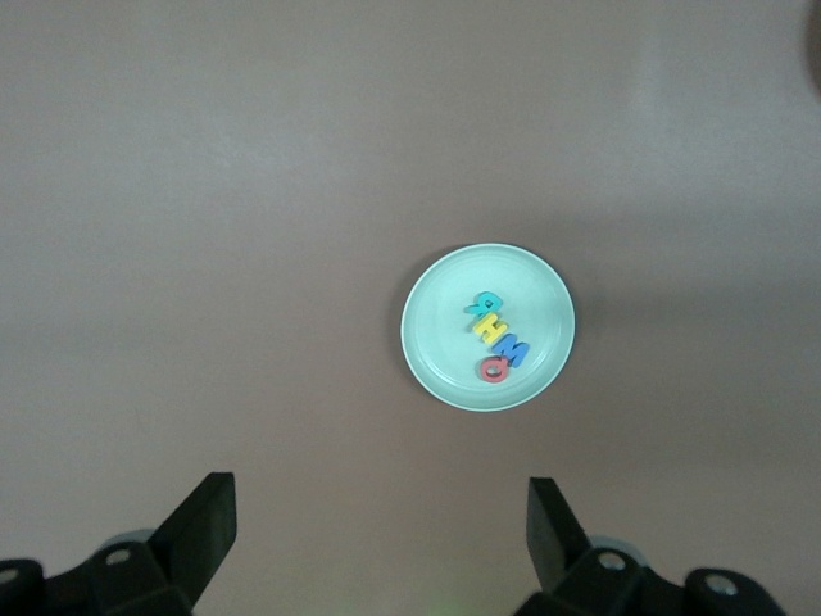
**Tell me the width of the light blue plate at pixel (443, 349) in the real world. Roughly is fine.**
20 cm or so.

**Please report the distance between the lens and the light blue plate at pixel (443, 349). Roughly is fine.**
Somewhere near 60 cm.

